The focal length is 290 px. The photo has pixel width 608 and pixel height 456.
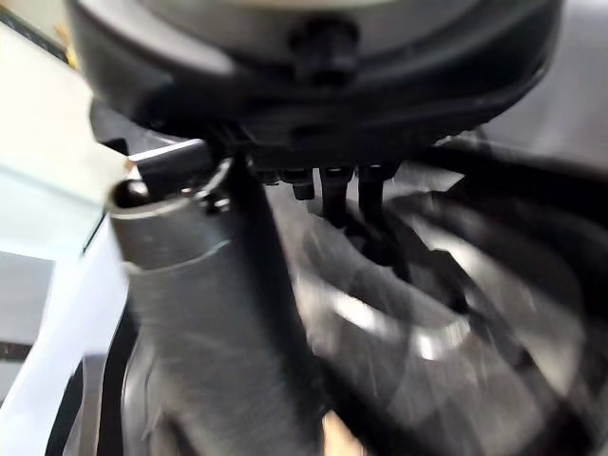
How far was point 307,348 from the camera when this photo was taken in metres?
0.08

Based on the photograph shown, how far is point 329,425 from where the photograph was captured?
0.290ft

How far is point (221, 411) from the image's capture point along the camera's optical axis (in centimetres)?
6.6

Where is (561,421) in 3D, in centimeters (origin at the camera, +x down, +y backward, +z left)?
(6.2, -9.3, -8.6)

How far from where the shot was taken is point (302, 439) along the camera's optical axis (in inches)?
3.47

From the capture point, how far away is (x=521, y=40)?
42 mm

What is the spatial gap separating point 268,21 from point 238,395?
7.2 centimetres

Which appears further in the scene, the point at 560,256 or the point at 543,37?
the point at 560,256

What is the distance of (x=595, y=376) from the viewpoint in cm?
9.4

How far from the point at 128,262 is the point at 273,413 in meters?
0.05

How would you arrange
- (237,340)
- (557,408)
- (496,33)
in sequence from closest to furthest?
(496,33)
(237,340)
(557,408)

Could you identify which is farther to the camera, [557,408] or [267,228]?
[557,408]

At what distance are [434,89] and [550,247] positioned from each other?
116mm

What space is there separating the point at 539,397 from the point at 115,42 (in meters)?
0.15

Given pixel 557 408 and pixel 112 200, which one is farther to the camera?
pixel 557 408

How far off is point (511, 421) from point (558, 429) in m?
0.01

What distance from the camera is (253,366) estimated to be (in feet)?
0.21

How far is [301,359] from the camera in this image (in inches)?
2.89

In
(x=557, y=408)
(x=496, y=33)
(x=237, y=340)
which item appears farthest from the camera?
(x=557, y=408)

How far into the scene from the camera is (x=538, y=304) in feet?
0.37

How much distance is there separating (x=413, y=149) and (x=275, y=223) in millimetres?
35

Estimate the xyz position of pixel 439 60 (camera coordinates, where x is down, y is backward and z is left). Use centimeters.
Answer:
(-2.6, -4.2, -2.0)

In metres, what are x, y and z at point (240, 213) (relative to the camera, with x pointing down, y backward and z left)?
(-0.005, -0.055, 0.012)
